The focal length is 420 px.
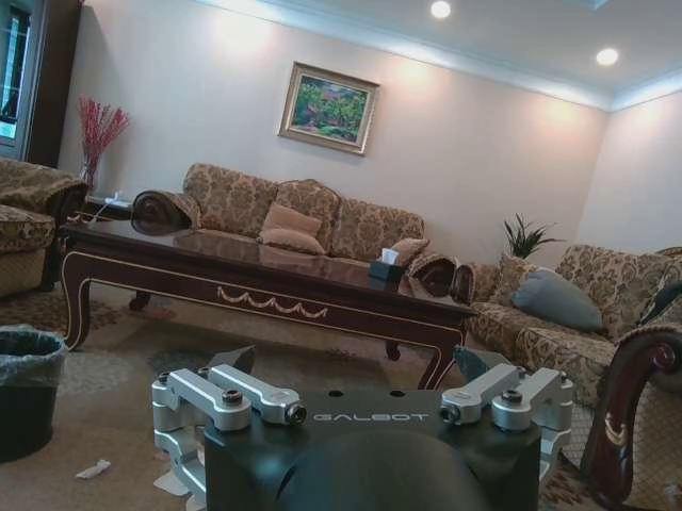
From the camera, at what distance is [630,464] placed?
1354 mm

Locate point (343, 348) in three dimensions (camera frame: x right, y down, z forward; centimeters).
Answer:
(4.7, 56.7, 259.8)

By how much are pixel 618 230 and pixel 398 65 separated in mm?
2484

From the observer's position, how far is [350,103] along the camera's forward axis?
385.3cm

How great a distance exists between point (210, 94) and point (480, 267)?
2.78 m

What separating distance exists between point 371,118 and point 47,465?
139.28 inches

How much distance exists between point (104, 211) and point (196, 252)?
5.595ft

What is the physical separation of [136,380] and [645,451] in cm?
179.4

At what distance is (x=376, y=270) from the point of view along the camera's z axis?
2139 millimetres

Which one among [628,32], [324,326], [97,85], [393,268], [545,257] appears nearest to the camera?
[324,326]

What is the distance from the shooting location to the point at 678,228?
3.08 m

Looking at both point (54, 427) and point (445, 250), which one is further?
point (445, 250)

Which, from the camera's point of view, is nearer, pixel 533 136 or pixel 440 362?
pixel 440 362

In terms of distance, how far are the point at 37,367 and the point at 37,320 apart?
3.636 ft

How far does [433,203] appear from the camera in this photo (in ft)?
13.17

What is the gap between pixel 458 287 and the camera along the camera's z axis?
303.1cm

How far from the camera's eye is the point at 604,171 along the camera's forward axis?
4.00m

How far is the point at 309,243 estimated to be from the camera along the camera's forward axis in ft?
9.96

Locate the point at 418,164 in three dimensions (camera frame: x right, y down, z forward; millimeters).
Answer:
(782, -890, 3966)

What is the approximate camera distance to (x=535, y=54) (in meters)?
3.75

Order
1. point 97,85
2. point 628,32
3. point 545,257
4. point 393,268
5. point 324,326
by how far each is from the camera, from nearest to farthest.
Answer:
point 324,326, point 393,268, point 628,32, point 97,85, point 545,257

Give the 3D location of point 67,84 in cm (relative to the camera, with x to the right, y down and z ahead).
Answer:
(-233.7, -151.1, 359.3)

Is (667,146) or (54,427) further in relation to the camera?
(667,146)
